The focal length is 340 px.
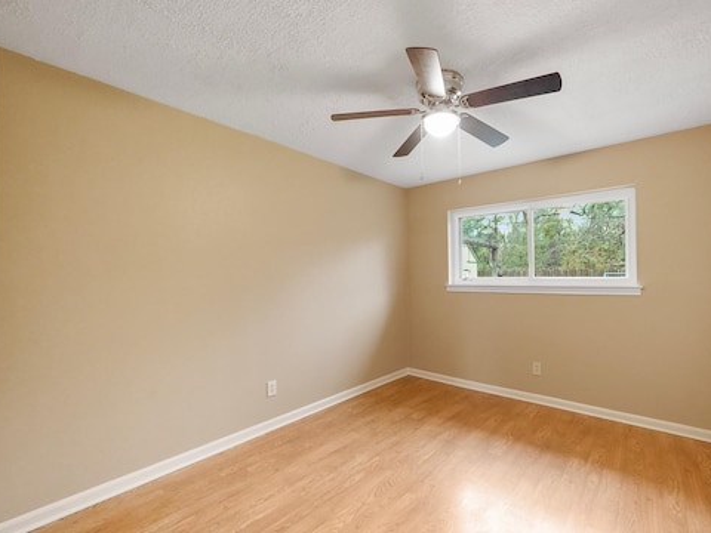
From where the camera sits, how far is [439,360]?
3.72 m

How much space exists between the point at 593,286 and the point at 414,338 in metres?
1.98

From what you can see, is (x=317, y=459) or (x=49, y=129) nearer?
(x=49, y=129)

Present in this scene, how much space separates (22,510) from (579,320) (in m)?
3.66

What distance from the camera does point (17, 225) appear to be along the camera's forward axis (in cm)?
184

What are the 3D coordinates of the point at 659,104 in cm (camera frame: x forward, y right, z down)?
(191, 190, -101)

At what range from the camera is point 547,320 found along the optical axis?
2.91 metres

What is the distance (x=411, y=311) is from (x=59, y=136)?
3.24m

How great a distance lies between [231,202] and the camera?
2596 mm

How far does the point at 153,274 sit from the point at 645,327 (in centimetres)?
348

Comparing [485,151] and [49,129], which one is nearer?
[49,129]

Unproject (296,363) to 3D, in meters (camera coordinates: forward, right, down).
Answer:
(2.95, -0.46, 0.81)

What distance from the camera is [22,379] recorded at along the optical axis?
6.03ft

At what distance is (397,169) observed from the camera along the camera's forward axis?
338cm

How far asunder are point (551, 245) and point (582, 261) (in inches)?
11.9

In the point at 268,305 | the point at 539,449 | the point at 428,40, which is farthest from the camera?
the point at 268,305

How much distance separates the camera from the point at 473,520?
5.40 ft

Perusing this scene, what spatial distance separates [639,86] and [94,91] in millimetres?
3020

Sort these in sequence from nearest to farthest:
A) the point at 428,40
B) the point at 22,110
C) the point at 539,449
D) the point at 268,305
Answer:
1. the point at 428,40
2. the point at 22,110
3. the point at 539,449
4. the point at 268,305

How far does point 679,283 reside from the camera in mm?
2253

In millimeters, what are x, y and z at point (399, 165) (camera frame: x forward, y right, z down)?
(3234, 441, -966)

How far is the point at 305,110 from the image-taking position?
2.26m

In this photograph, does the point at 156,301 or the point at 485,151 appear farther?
the point at 485,151
